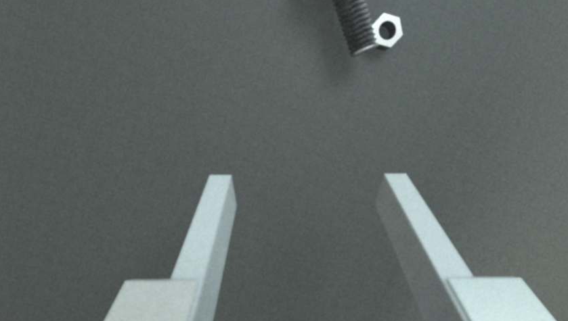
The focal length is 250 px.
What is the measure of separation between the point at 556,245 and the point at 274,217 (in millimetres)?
206

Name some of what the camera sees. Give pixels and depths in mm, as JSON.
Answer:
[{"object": "nut", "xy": [391, 28], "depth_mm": 143}]

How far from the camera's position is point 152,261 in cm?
16.2

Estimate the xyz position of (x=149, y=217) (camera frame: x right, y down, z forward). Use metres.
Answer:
(-0.087, 0.037, 0.157)

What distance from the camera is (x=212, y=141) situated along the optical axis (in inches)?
5.97

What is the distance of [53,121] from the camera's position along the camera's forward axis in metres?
0.144

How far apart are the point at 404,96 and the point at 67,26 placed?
0.200 meters

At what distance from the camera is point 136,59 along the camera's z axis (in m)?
0.141

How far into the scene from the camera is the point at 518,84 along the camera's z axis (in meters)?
0.158

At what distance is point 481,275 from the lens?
0.179 meters

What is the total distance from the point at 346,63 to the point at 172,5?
0.346 feet

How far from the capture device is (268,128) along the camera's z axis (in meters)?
0.152

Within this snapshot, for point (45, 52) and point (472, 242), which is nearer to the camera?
point (45, 52)

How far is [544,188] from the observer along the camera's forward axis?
17.1 cm

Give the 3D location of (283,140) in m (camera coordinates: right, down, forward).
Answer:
(0.000, -0.013, 0.154)

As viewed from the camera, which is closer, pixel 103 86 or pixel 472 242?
pixel 103 86

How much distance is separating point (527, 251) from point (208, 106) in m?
0.245
